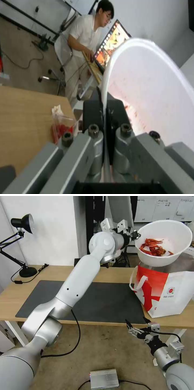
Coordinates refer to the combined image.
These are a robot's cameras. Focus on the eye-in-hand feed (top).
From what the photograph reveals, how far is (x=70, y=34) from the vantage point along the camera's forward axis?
1.796 metres

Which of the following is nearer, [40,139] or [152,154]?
[152,154]

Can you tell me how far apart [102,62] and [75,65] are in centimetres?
55.6

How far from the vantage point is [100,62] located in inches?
53.72

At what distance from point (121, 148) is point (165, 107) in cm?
16.6

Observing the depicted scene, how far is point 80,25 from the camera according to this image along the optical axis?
1.797 m

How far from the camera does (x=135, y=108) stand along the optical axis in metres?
0.240

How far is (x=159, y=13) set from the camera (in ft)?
12.167

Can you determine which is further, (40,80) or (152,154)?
(40,80)

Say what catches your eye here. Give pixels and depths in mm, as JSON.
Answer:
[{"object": "bowl", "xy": [164, 102], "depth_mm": 226}]

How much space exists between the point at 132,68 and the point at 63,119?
0.493 meters

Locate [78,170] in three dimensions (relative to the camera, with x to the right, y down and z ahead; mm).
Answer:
(-10, 30, 71)

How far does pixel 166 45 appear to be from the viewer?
15.439 feet

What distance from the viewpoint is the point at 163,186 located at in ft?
0.217

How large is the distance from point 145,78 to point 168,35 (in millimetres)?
5039

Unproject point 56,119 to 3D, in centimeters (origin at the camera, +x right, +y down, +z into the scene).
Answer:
(-19.5, 8.2, 63.4)

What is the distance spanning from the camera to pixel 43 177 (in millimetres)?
69

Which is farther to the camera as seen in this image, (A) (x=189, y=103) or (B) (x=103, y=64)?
(B) (x=103, y=64)
